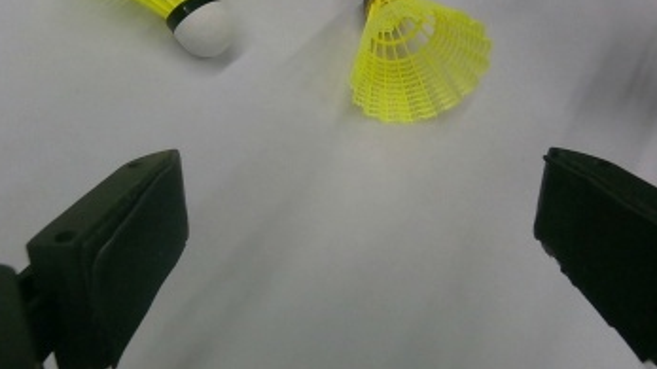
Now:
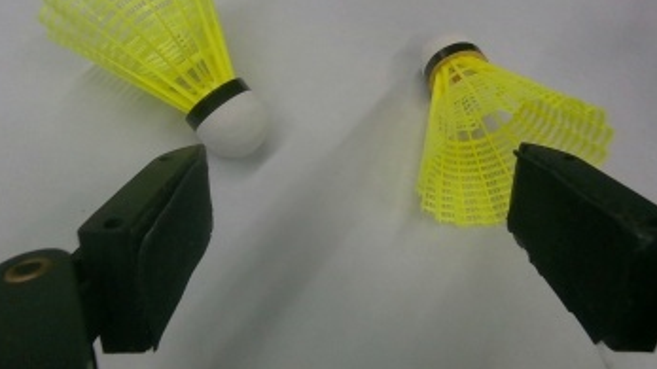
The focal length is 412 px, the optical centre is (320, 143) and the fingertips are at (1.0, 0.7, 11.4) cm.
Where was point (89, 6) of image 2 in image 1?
out of view
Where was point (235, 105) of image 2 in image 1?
[208, 9]
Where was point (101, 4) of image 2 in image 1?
out of view
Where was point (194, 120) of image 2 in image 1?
[172, 21]
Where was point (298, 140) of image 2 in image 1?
[258, 51]
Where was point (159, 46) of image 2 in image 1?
out of view
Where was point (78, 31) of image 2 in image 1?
out of view
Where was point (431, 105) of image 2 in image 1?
[365, 26]
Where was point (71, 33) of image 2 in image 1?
out of view
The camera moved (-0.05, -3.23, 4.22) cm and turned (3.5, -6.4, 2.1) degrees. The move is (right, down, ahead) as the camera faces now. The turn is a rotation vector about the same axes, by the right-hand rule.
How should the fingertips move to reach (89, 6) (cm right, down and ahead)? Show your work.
In image 1: out of view, so can't triangulate
Estimated depth ≈ 13.3 cm
Right of the camera = (x − centre x) × depth ÷ focal length = (89 − 320) × 13.3 ÷ 412 = -7.5 cm
Down from the camera = (y − centre y) × depth ÷ focal length = (6 − 143) × 13.3 ÷ 412 = -4.4 cm
Offset = (right, down, depth) − fingertips = (-7.5, -4.4, 13.3) − (1.0, 0.7, 11.4) = (-8.5, -5.1, 1.9) cm
Between the fingers? no
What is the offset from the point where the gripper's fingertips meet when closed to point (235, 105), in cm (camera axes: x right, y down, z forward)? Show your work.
In image 1: (208, 9)
Lens distortion: small
Without the rotation = (208, 9) rotated by (-3.5, 6.4, -2.1) degrees = (253, 42)
Disparity in y = 42 − 105 = -63 px
Pixels from centre = 42 − 143 = -101 px
Depth = (focal length × move down − pixels from centre × move ahead) ÷ disparity = (412 × (-3.23) − (-101) × 4.22) ÷ (-63) = (-1330.76 − (-426.22)) ÷ (-63) = -904.54 ÷ (-63) = 14.4 cm
Right of the camera = (x − centre x) × depth ÷ focal length = (235 − 320) × 14.4 ÷ 412 = -3.0 cm
Down from the camera = (y − centre y) × depth ÷ focal length = (105 − 143) × 14.4 ÷ 412 = -1.3 cm
Offset = (right, down, depth) − fingertips = (-3.0, -1.3, 14.4) − (1.0, 0.7, 11.4) = (-4.0, -2.0, 3.0) cm
Between the fingers? no
